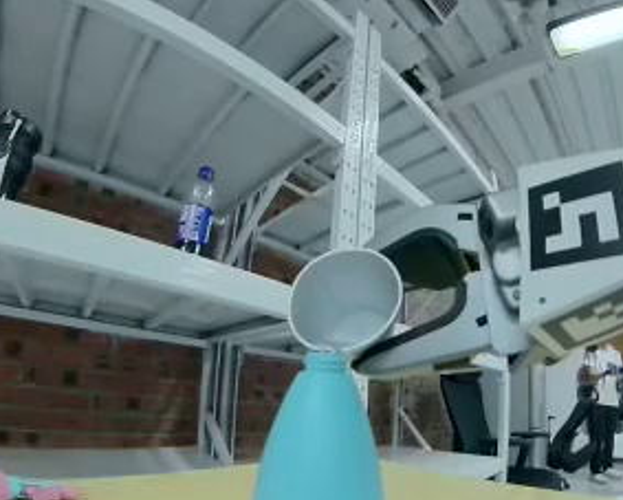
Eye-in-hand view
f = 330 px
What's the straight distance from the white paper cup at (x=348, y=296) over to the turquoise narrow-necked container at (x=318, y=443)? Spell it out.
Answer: Five inches
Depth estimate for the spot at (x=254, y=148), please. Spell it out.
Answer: Thirty-four inches
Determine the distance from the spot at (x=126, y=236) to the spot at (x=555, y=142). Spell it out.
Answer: One hundred eighteen inches
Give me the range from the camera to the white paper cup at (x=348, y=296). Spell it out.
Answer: Nine inches
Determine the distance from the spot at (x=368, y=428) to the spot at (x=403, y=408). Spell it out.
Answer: Sixty-nine inches
